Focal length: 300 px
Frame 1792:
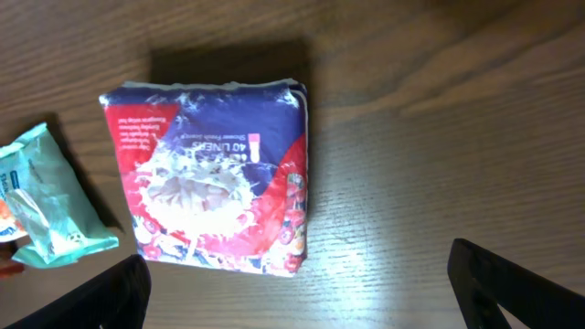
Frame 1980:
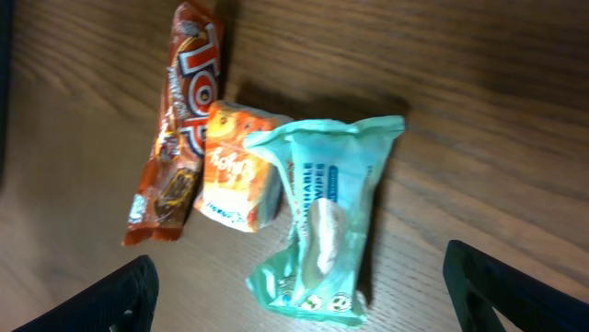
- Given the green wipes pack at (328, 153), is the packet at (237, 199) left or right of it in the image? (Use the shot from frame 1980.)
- left
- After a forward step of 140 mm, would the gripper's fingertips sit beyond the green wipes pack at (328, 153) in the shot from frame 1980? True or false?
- true
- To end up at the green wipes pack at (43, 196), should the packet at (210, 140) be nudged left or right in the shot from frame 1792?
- left
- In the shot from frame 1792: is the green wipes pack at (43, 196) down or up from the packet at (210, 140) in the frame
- down
